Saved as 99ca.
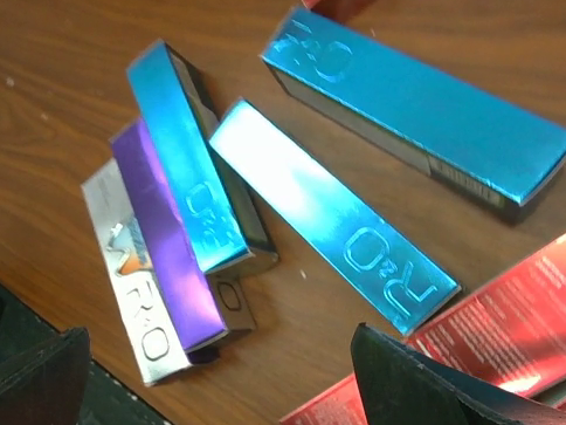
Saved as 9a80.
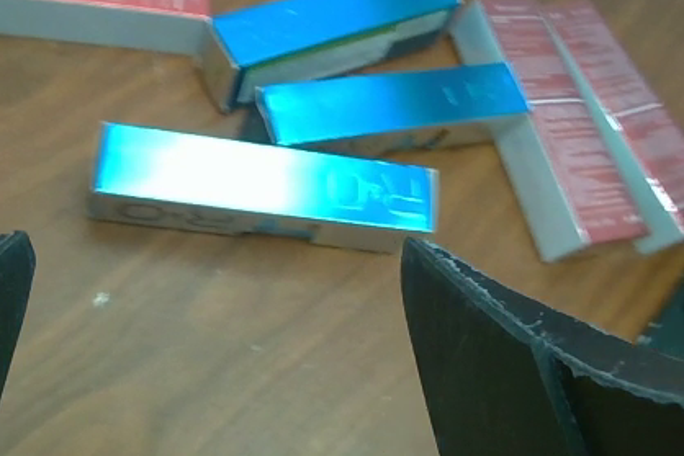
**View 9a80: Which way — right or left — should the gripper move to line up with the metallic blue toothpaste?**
left

